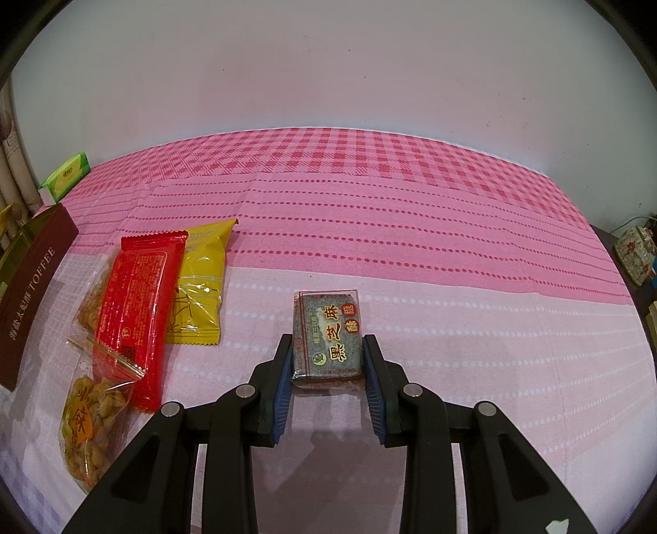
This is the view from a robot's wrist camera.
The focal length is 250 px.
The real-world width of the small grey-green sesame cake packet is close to 3.0 centimetres.
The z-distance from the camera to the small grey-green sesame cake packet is 10.9 centimetres.
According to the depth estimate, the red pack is 11.5 centimetres from the camera.
